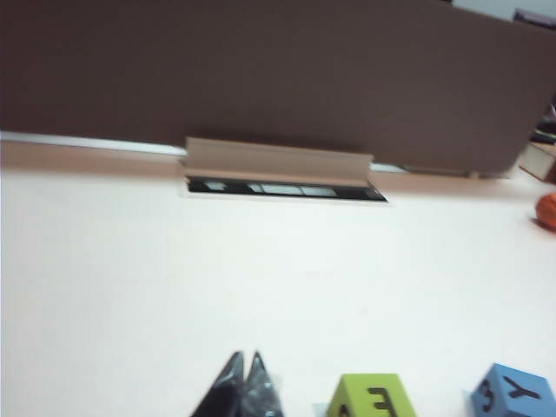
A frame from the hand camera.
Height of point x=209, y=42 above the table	211 mm
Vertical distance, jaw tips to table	234 mm
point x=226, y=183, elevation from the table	0 mm
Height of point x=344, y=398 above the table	41 mm
